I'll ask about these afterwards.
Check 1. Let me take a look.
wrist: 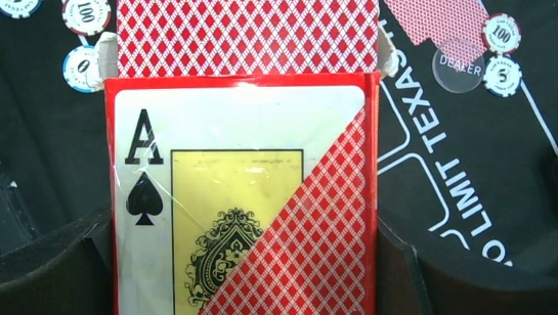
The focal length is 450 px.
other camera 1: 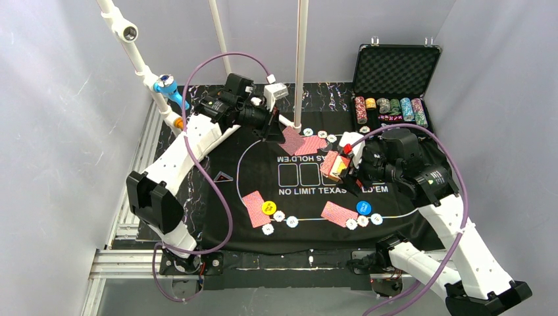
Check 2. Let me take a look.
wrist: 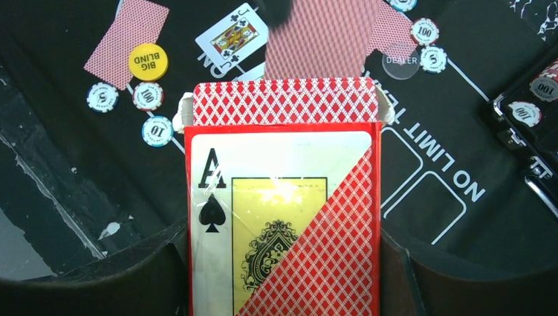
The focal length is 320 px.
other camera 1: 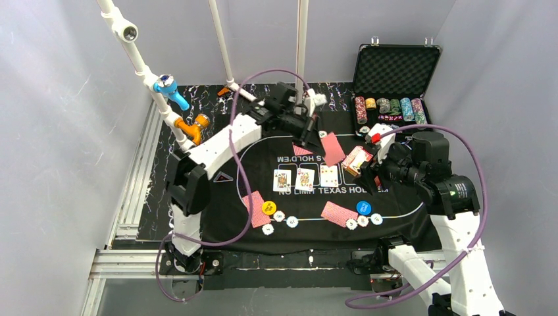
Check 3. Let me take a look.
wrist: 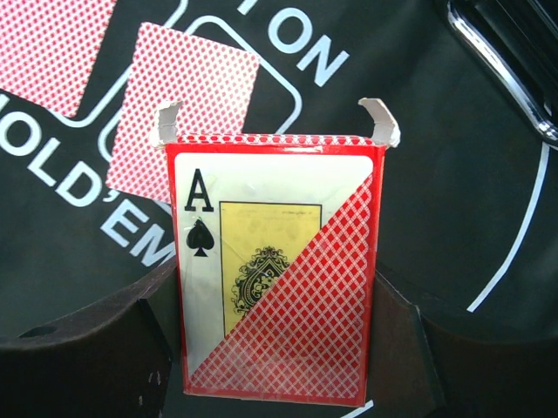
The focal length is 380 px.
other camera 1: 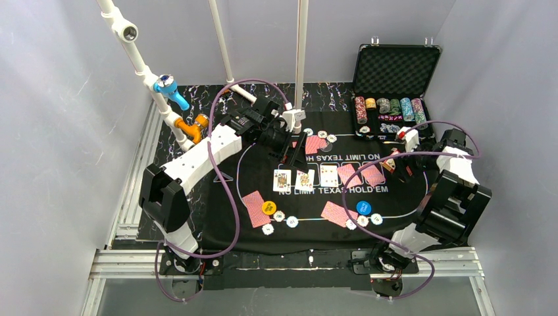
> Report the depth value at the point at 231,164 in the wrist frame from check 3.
about 11.0 cm
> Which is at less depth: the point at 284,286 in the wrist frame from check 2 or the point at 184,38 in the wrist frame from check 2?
the point at 284,286 in the wrist frame from check 2
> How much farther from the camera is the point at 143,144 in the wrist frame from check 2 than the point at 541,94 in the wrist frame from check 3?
21.8 cm
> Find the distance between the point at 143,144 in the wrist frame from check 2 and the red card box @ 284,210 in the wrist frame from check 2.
about 35.8 cm
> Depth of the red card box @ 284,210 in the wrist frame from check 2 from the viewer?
about 10.3 cm
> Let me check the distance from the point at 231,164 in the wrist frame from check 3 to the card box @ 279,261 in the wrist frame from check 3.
about 3.2 cm
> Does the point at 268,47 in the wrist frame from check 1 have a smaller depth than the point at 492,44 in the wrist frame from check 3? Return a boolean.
true
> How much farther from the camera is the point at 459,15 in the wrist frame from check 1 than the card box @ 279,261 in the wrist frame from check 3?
31.0 cm
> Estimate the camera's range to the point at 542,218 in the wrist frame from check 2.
about 40.3 cm
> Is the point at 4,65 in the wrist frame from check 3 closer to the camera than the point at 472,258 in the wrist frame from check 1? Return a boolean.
false
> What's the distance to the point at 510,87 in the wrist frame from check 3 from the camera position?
about 19.9 cm
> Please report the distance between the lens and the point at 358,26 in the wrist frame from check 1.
about 10.4 cm
